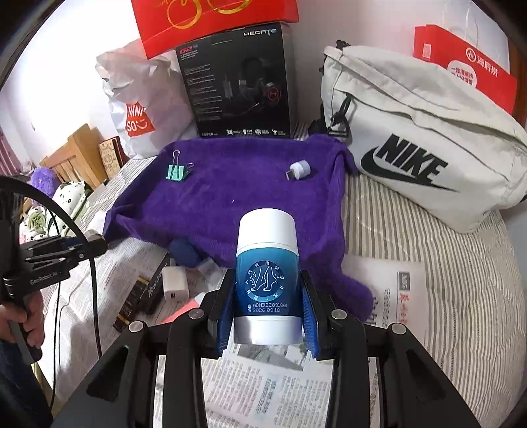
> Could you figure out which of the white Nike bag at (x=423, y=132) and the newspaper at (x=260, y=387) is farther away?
white Nike bag
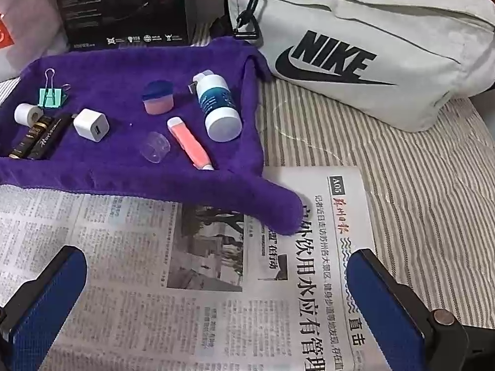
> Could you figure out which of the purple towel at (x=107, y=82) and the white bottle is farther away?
purple towel
